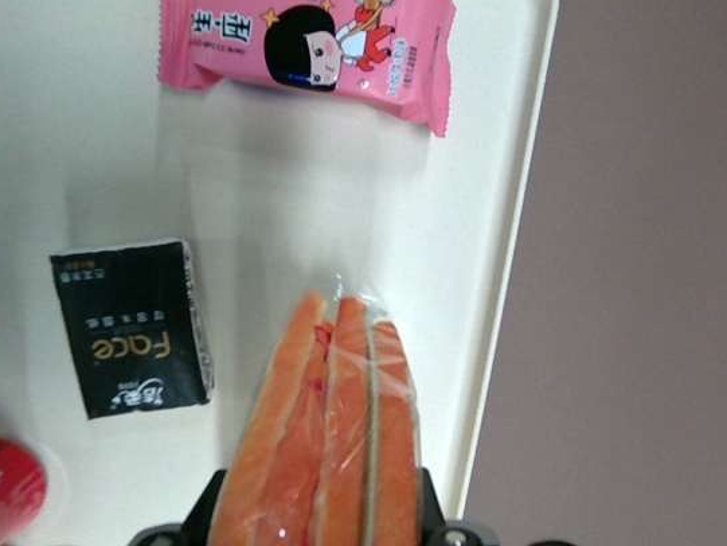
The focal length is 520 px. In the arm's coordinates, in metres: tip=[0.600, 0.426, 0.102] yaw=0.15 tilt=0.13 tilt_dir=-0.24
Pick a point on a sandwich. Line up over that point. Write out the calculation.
Sandwich: pixel (324, 445)
Going straight down, the gripper lands at: (325, 489)
Gap right in the image: about -0.001 m
Gap up in the image: about 0.024 m
Image right, in the arm's axes = (cos(yaw), sin(yaw)) = (cos(0.15), sin(0.15)) = (0.989, 0.149)
Image up, in the arm's axes = (-sin(yaw), cos(yaw)) = (-0.149, 0.989)
Move = gap right * image right + gap up * image up = -0.001 * (0.989, 0.149) + 0.024 * (-0.149, 0.989) = (-0.005, 0.024) m
New position = tip + move = (0.600, 0.426) + (-0.005, 0.024) = (0.595, 0.450) m
Length of the move = sqrt((-0.005)^2 + 0.024^2) = 0.025 m
Already lined up (within 0.02 m)? 0.025 >= 0.02, so no
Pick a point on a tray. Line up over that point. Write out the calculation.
Tray: pixel (258, 188)
Going straight down, the gripper lands at: (325, 489)
Gap right in the image: about -0.023 m
Gap up in the image: about 0.095 m
Image right, in the arm's axes = (cos(yaw), sin(yaw)) = (cos(0.15), sin(0.15)) = (0.989, 0.149)
Image up, in the arm's axes = (-sin(yaw), cos(yaw)) = (-0.149, 0.989)
Move = gap right * image right + gap up * image up = -0.023 * (0.989, 0.149) + 0.095 * (-0.149, 0.989) = (-0.037, 0.091) m
New position = tip + move = (0.600, 0.426) + (-0.037, 0.091) = (0.563, 0.517) m
Length of the move = sqrt((-0.037)^2 + 0.091^2) = 0.098 m
Already lined up (within 0.02 m)? 0.098 >= 0.02, so no
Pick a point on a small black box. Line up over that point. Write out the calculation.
Small black box: pixel (136, 328)
Going straight down, the gripper lands at: (325, 489)
Gap right in the image: about -0.074 m
Gap up in the image: about 0.037 m
Image right, in the arm's axes = (cos(yaw), sin(yaw)) = (cos(0.15), sin(0.15)) = (0.989, 0.149)
Image up, in the arm's axes = (-sin(yaw), cos(yaw)) = (-0.149, 0.989)
Move = gap right * image right + gap up * image up = -0.074 * (0.989, 0.149) + 0.037 * (-0.149, 0.989) = (-0.079, 0.026) m
New position = tip + move = (0.600, 0.426) + (-0.079, 0.026) = (0.521, 0.452) m
Length of the move = sqrt((-0.079)^2 + 0.026^2) = 0.083 m
Already lined up (within 0.02 m)? 0.083 >= 0.02, so no
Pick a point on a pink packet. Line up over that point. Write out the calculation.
Pink packet: pixel (305, 49)
Going straight down, the gripper lands at: (325, 489)
Gap right in the image: about 0.000 m
Gap up in the image: about 0.145 m
Image right, in the arm's axes = (cos(yaw), sin(yaw)) = (cos(0.15), sin(0.15)) = (0.989, 0.149)
Image up, in the arm's axes = (-sin(yaw), cos(yaw)) = (-0.149, 0.989)
Move = gap right * image right + gap up * image up = 0.000 * (0.989, 0.149) + 0.145 * (-0.149, 0.989) = (-0.022, 0.143) m
New position = tip + move = (0.600, 0.426) + (-0.022, 0.143) = (0.578, 0.569) m
Length of the move = sqrt((-0.022)^2 + 0.143^2) = 0.145 m
Already lined up (within 0.02 m)? 0.145 >= 0.02, so no
